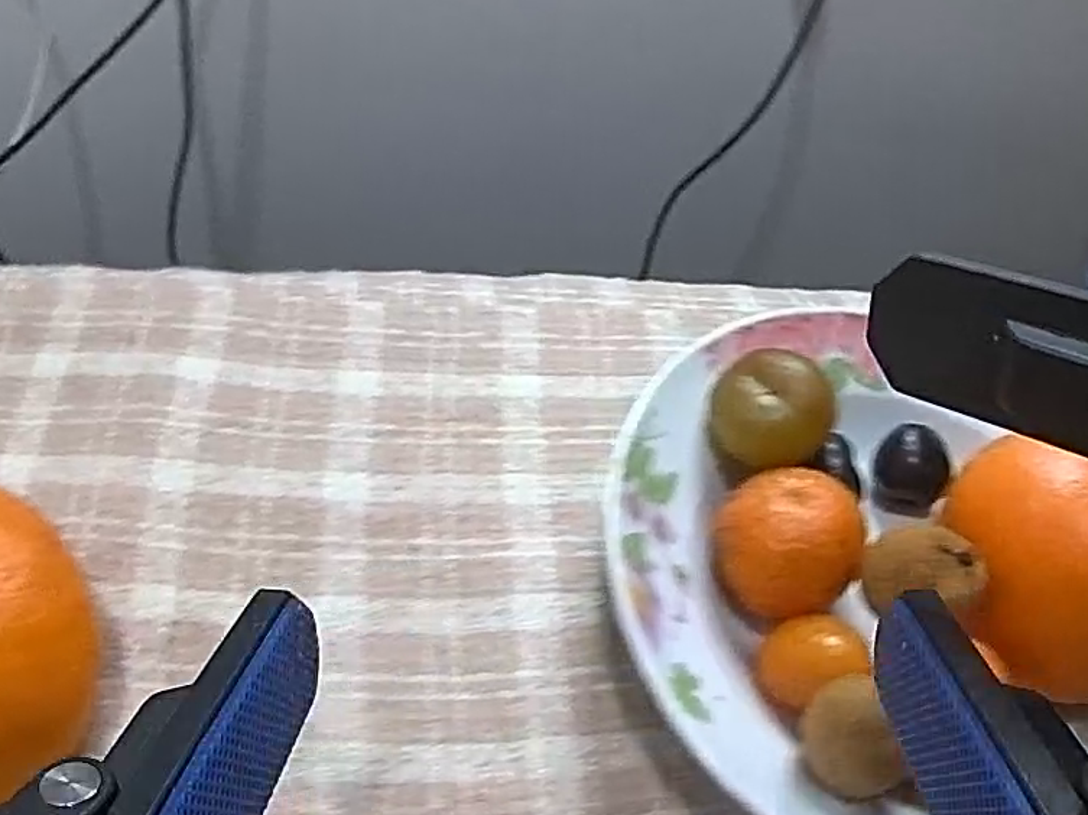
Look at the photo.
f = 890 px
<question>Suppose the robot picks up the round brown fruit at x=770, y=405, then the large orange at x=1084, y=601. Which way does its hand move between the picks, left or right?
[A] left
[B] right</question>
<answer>[B] right</answer>
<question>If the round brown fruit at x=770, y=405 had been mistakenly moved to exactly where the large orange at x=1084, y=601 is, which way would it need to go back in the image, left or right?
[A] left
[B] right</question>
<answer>[A] left</answer>
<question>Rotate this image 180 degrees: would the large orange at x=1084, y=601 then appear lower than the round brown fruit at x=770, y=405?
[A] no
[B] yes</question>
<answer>[A] no</answer>
